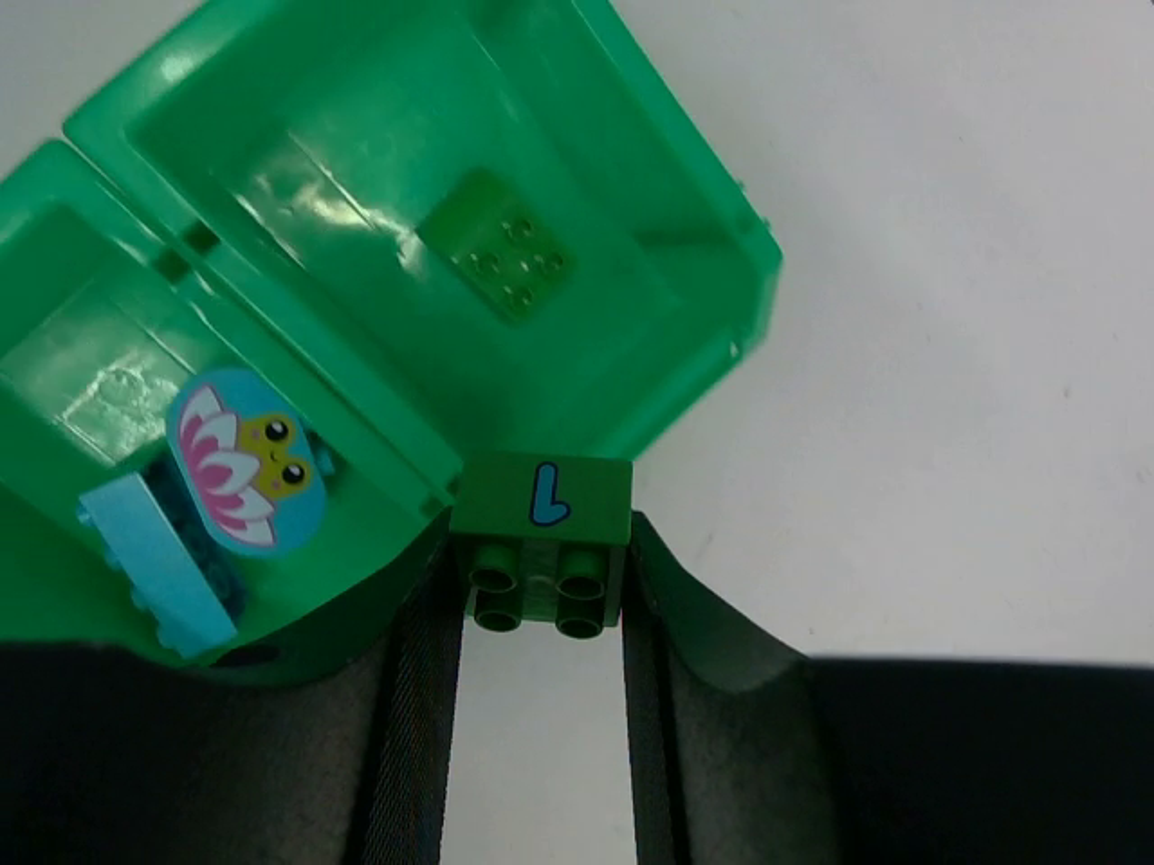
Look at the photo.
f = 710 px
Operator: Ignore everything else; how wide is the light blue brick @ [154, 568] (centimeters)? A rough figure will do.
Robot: Maybe 2 centimeters.
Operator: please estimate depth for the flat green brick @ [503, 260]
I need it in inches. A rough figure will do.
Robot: About 10 inches.
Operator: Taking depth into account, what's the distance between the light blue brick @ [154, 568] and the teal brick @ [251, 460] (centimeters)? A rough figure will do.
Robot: Best guess: 5 centimeters.
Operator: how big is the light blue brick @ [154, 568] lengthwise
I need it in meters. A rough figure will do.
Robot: About 0.06 meters.
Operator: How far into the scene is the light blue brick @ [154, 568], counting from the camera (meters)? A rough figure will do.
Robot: It's roughly 0.22 meters from the lens.
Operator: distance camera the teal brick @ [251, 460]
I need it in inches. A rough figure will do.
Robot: Close to 9 inches.
